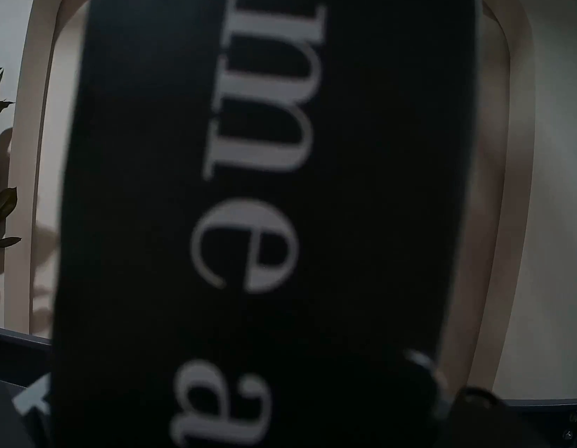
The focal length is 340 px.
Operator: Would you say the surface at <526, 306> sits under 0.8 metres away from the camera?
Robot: no
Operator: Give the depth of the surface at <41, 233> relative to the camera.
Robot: 1.38 metres
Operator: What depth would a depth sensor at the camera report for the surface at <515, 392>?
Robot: 1.37 metres
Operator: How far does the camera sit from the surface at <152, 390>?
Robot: 0.06 metres
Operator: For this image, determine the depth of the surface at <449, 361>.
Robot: 1.54 metres
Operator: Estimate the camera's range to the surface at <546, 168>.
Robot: 1.34 metres
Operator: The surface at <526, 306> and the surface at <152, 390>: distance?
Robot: 1.66 metres
